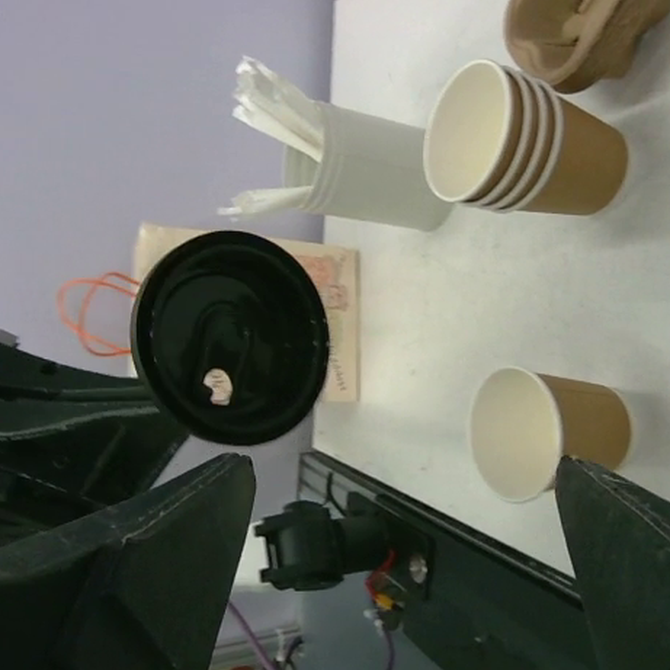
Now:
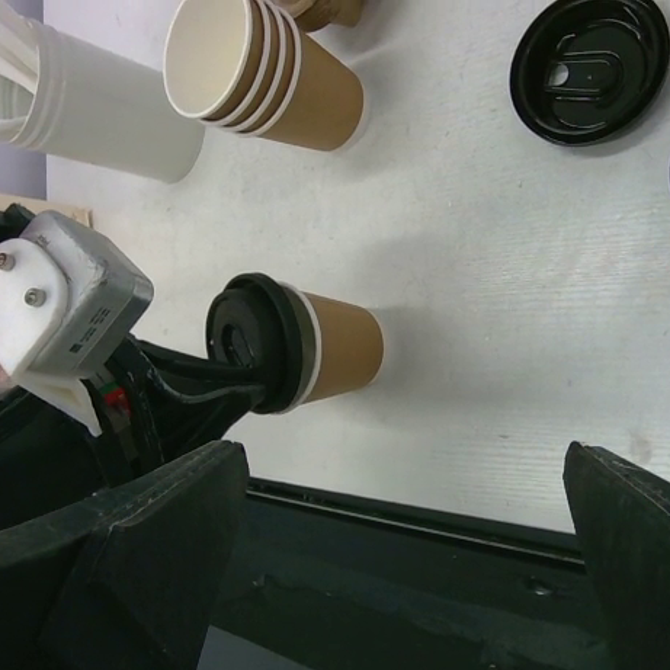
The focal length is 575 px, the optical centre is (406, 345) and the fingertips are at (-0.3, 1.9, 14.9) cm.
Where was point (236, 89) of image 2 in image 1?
[493, 173]
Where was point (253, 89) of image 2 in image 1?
[510, 170]
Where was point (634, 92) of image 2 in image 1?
out of view
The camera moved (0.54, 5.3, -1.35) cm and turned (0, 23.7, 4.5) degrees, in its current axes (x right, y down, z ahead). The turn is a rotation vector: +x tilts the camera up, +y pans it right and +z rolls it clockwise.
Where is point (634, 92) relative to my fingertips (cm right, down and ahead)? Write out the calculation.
Same point in image 1: out of view, so can't triangulate
Depth by eye ≈ 30.5 cm
Right of the camera ≈ 12.2 cm
Down from the camera ≈ -13.6 cm
Offset = (right, down, depth) − fingertips = (12.2, -13.6, 30.5) − (-0.3, 1.9, 14.9) = (12.5, -15.5, 15.6) cm
Would closing now pinch that exact spot? no
